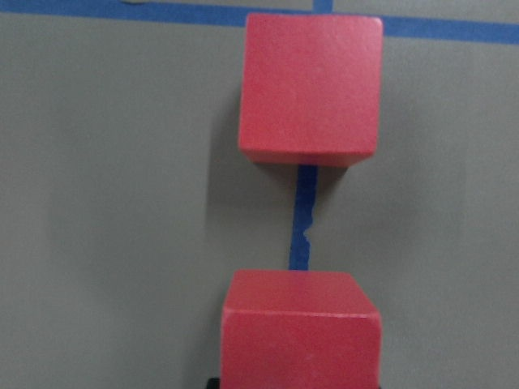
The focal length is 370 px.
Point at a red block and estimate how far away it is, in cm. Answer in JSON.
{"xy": [300, 330], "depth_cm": 11.3}
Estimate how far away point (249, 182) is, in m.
0.184
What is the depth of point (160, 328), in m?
0.186
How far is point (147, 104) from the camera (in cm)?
18.8
